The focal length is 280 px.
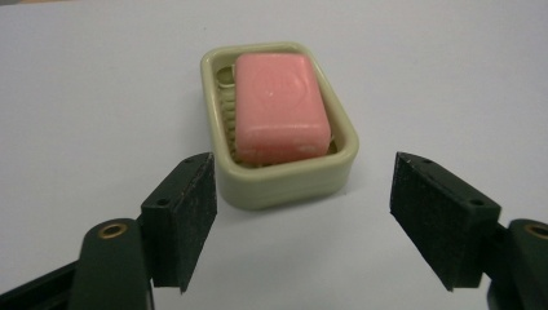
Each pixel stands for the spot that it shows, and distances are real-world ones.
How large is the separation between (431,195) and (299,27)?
0.858 ft

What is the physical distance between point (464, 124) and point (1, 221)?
319 mm

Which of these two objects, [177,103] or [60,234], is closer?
[60,234]

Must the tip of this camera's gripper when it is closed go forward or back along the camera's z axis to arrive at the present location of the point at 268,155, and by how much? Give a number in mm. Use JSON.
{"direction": "forward", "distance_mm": 46}

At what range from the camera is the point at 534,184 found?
0.190 m

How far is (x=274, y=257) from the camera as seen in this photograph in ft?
0.506

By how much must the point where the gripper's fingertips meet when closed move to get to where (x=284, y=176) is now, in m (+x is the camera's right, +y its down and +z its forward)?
(-0.004, 0.004, 0.040)

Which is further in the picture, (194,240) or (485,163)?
(485,163)

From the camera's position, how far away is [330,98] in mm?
187

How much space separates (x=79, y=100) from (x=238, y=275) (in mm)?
186

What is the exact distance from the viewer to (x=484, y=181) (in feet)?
0.623

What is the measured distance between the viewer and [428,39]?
29.3 cm

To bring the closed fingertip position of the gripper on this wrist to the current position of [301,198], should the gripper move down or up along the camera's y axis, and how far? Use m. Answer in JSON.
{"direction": "down", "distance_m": 0.019}

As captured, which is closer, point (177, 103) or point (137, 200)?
point (137, 200)

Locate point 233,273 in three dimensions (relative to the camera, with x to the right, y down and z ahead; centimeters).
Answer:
(-2.2, 6.3, 14.9)

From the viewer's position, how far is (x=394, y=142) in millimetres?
207

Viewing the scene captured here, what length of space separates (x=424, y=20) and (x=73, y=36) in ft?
1.216

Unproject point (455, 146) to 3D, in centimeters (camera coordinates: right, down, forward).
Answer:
(13.5, -0.6, 20.7)

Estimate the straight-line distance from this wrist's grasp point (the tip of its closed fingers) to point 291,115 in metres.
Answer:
0.056

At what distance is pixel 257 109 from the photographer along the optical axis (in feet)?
0.531

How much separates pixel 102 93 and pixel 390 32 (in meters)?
0.285

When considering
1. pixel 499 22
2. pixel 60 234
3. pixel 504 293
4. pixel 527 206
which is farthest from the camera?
pixel 499 22

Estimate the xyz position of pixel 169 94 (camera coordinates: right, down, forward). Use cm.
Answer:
(-8.4, -4.9, 22.7)

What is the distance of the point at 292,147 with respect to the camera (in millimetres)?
158

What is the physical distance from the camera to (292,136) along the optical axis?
15.6 centimetres

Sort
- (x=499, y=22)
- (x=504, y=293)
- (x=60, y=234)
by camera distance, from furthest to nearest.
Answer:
(x=499, y=22), (x=60, y=234), (x=504, y=293)

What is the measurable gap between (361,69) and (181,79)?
6.33 inches
